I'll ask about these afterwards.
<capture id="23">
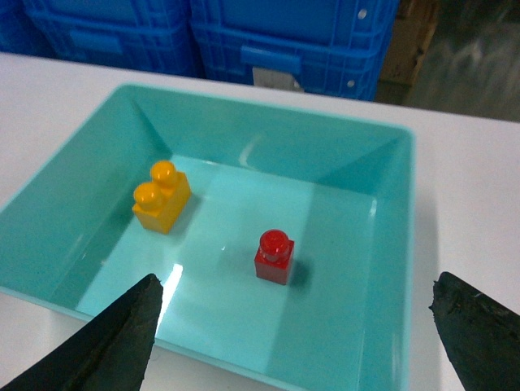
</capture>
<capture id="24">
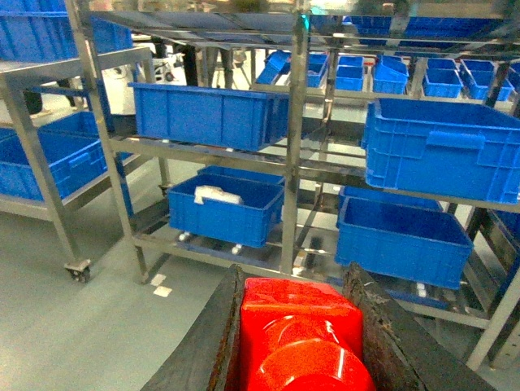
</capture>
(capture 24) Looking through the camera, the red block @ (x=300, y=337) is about 7.2 centimeters away.
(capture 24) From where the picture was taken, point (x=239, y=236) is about 126.5 centimeters away.
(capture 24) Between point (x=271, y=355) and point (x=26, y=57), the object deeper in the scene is point (x=26, y=57).
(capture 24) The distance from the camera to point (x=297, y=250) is 137.3 centimeters.
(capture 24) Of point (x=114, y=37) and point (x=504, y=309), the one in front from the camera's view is point (x=504, y=309).
